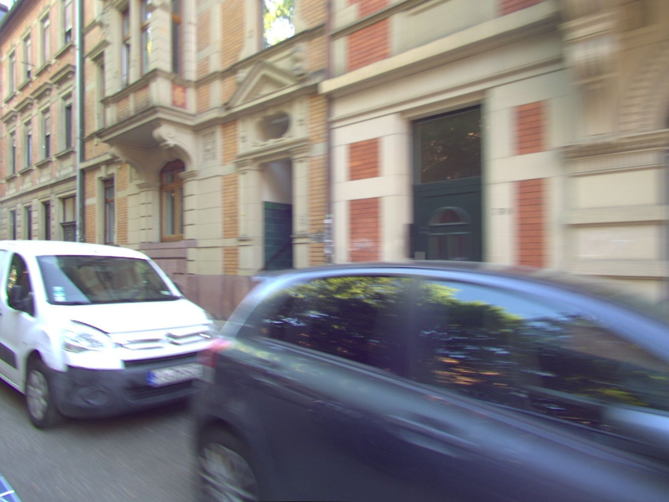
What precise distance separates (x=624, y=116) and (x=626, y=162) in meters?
0.47

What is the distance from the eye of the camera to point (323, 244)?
7.26 meters

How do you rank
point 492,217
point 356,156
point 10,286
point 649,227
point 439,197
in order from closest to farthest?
point 10,286 → point 649,227 → point 492,217 → point 439,197 → point 356,156

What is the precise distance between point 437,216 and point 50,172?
15.6 meters

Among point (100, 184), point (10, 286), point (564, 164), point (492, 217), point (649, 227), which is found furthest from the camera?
point (100, 184)

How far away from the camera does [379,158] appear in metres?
6.54

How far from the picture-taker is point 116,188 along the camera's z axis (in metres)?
12.0

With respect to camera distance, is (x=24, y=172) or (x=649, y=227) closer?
(x=649, y=227)

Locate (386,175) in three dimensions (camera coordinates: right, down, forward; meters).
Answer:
(0.78, -1.13, 6.46)

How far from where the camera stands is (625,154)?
464 cm

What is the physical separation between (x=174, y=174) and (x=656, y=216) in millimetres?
9553

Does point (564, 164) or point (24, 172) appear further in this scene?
point (24, 172)

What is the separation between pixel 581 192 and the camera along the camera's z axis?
16.1 feet

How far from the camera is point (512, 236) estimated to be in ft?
17.7

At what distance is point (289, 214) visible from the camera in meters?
9.33

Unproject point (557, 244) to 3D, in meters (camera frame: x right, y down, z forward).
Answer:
(2.60, -0.07, 5.11)

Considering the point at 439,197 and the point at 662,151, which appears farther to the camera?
the point at 439,197

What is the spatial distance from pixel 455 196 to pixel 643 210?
2147 millimetres

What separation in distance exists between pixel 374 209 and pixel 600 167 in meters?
2.91

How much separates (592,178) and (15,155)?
2308 centimetres

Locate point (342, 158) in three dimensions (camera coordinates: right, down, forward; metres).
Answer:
(0.12, -1.49, 6.95)

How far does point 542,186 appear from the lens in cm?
520

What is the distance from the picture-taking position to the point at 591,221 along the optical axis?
15.7ft
